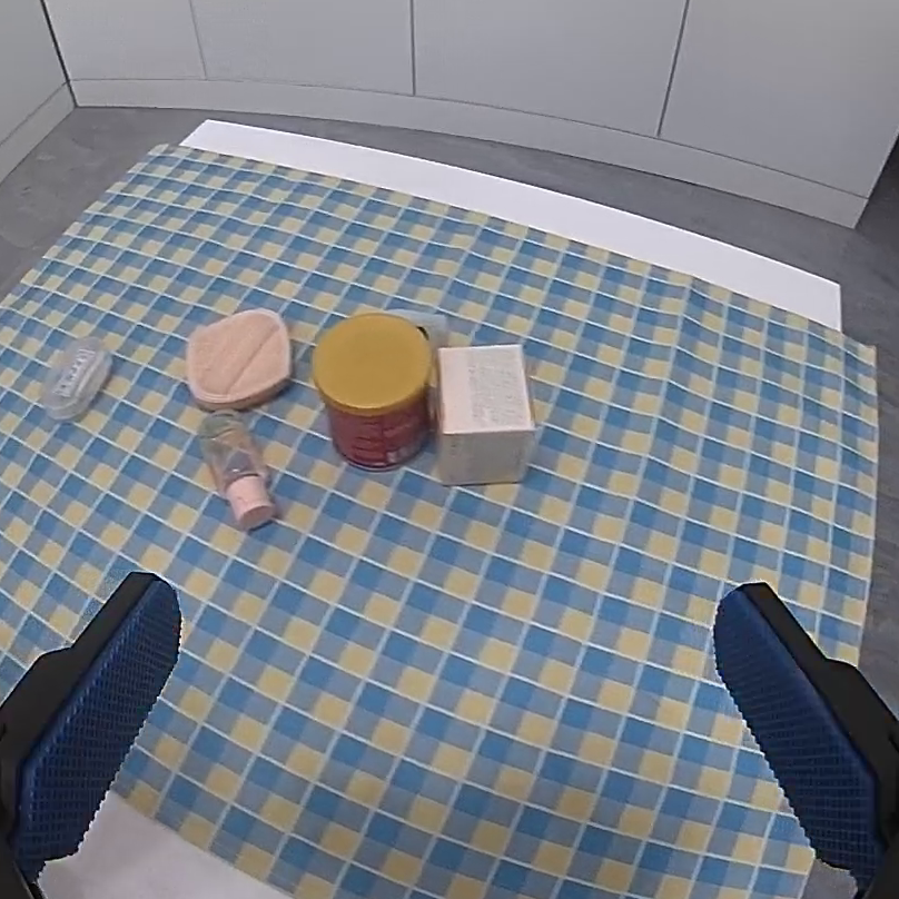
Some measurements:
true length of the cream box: 7 centimeters
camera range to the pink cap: 32 centimeters
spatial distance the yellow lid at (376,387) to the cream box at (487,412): 5 centimeters
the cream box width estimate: 4 centimeters
